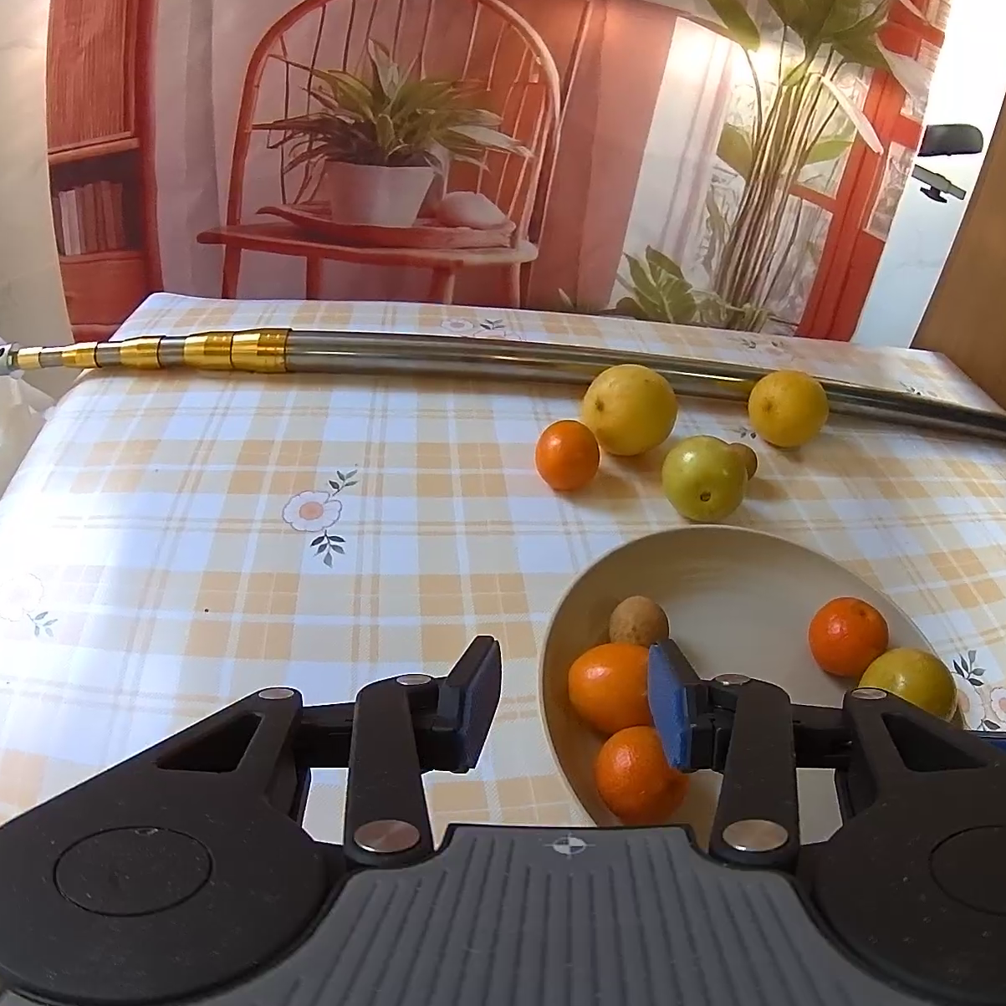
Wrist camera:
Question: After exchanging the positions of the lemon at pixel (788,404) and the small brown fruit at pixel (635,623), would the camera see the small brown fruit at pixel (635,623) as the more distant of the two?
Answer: yes

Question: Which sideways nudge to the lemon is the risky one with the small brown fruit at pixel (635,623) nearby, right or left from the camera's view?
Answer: left

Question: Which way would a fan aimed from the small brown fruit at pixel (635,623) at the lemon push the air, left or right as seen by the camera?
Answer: right

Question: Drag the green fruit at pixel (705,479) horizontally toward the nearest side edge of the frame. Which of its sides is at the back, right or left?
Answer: left

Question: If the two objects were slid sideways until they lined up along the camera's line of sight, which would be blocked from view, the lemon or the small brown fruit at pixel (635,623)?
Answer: the lemon

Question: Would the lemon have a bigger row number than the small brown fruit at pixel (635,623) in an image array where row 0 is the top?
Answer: no

